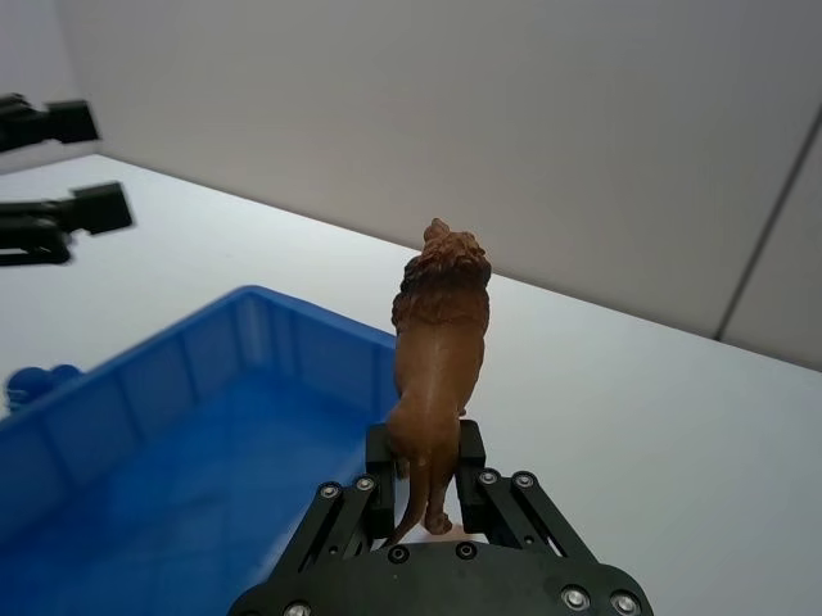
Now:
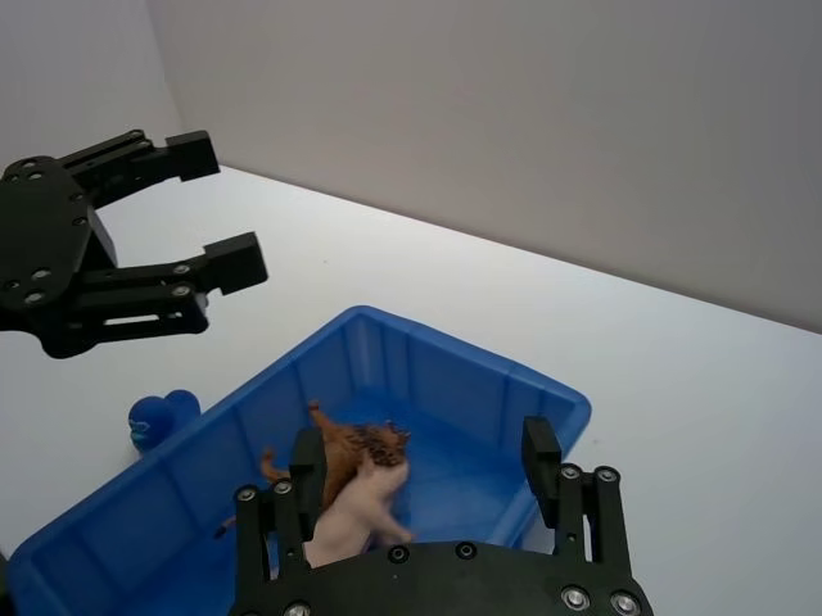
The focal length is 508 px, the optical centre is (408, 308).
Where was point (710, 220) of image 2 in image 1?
[573, 224]
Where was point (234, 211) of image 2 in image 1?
[139, 206]
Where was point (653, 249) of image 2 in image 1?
[528, 251]
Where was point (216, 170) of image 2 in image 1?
[94, 136]
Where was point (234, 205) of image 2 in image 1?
[140, 201]
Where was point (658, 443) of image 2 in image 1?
[515, 410]
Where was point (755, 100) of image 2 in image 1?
[601, 123]
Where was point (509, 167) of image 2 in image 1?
[405, 173]
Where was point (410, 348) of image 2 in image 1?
[295, 323]
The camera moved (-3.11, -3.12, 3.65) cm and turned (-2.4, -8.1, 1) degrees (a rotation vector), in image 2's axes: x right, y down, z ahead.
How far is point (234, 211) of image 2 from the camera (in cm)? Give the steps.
In image 1: (139, 206)
Lens distortion: small
Without the rotation = (139, 206) rotated by (2.4, 8.1, -1) degrees = (221, 194)
Shift in y = 194 − 211 = -17 px
Pixels from centre = 194 − 308 = -114 px
Depth = (focal length × move down − pixels from centre × move ahead) / shift = (508 × (-3.12) − (-114) × 3.65) / (-17) = (-1584.96 − (-416.1)) / (-17) = -1168.86 / (-17) = 68.8 cm
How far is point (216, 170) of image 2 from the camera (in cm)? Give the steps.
In image 1: (94, 136)
Lens distortion: small
Without the rotation = (94, 136) rotated by (2.4, 8.1, -1) degrees = (179, 130)
Shift in y = 130 − 170 = -40 px
Pixels from centre = 130 − 308 = -178 px
Depth = (focal length × move down − pixels from centre × move ahead) / shift = (508 × (-3.12) − (-178) × 3.65) / (-40) = (-1584.96 − (-649.7)) / (-40) = -935.26 / (-40) = 23.4 cm
